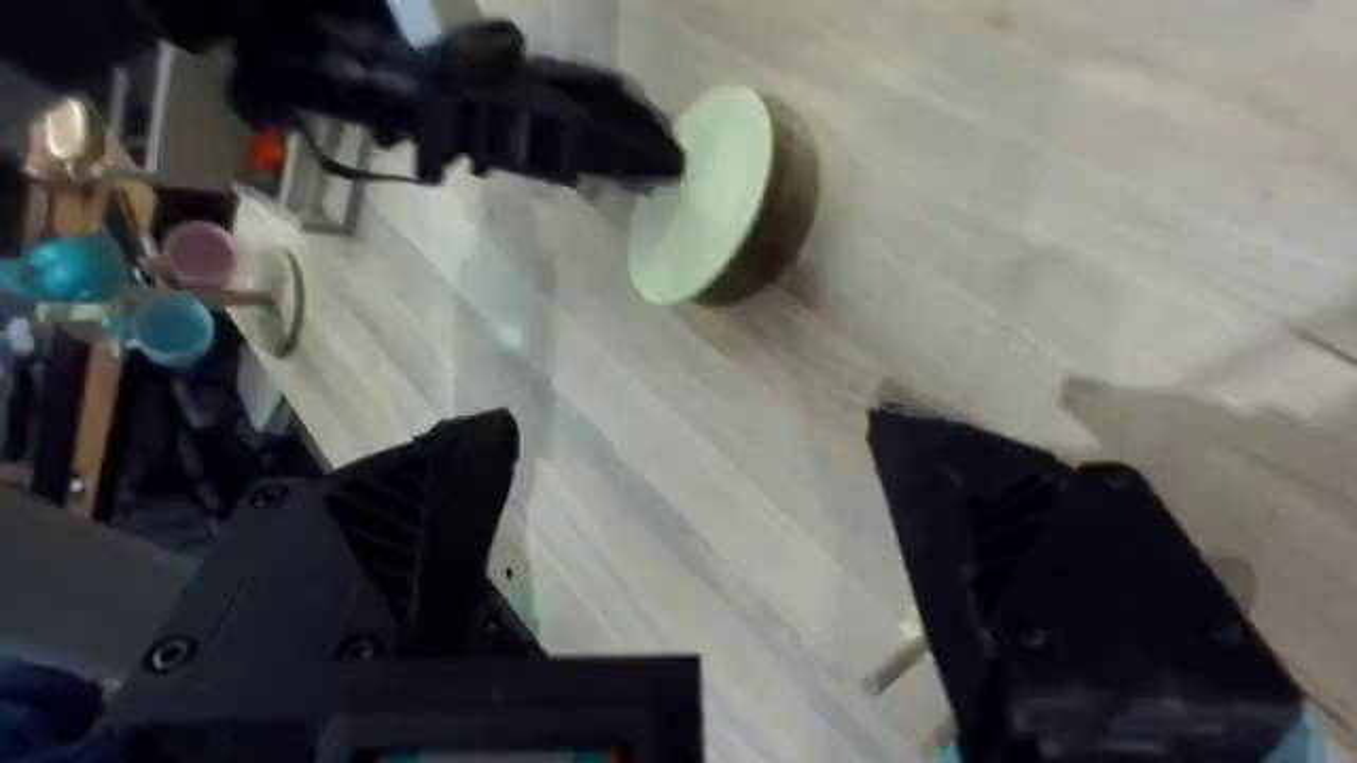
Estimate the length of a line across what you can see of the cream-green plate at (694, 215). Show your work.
Actual size ≈ 11.6 cm
Edges: (651, 299), (757, 93)
Size in pixels = sqrt((757 - 651)^2 + (299 - 93)^2) = 232 px
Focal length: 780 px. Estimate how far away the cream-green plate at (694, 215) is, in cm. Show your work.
Distance from the camera = focal length * actual size / size in pixels = 780 * 11.6 / 232 = 39.0 cm
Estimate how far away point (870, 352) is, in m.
0.35
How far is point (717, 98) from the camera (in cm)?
39.5
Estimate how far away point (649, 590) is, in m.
0.45
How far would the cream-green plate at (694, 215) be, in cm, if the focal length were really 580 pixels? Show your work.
Distance from the camera = focal length * actual size / size in pixels = 580 * 11.6 / 232 = 29.0 cm
